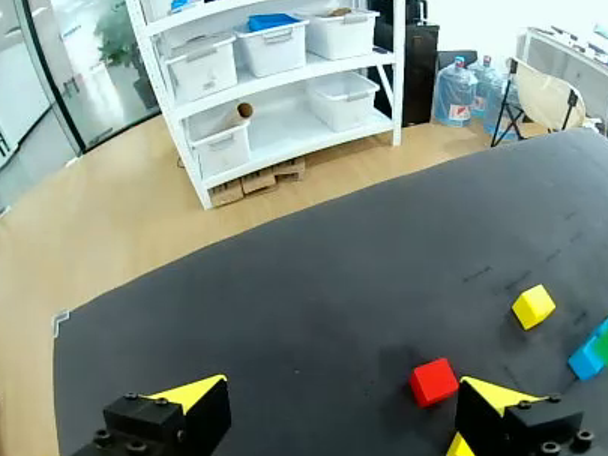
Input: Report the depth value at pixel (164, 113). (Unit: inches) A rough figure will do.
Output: around 48 in
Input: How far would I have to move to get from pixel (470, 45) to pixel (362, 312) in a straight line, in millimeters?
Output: around 2485 mm
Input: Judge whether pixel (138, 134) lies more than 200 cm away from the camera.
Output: yes
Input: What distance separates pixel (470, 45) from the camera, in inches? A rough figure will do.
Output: around 74 in
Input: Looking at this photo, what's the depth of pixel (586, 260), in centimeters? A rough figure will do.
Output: around 29 cm
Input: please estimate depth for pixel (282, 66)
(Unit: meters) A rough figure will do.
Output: around 1.28 m
